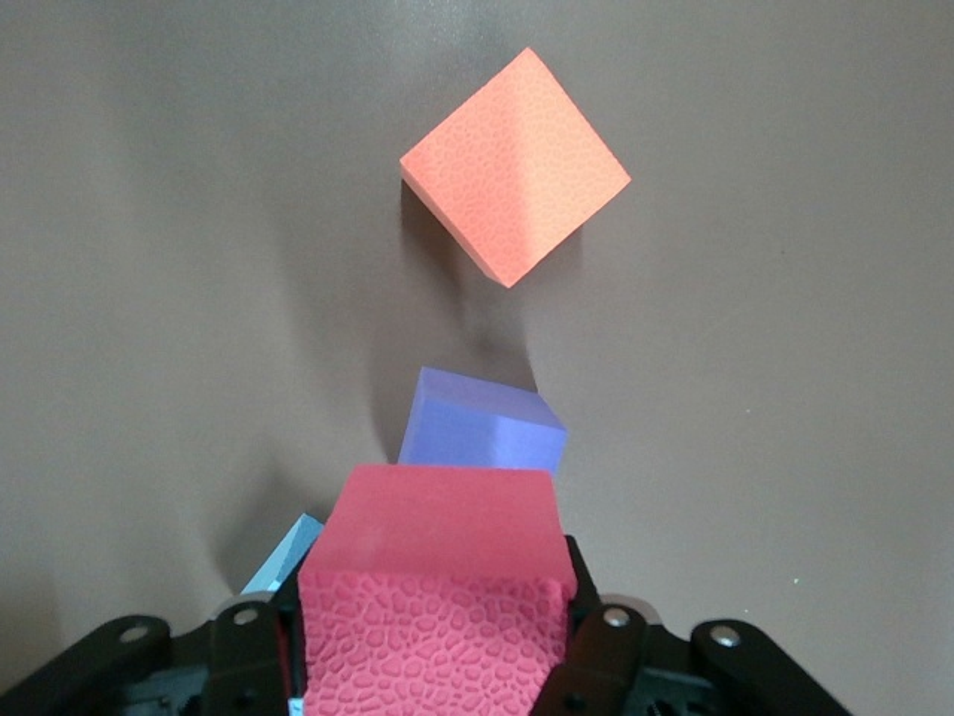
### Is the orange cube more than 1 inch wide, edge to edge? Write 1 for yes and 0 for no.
1

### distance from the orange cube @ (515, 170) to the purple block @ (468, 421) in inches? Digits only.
3.7

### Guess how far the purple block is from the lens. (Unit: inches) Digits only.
8.9

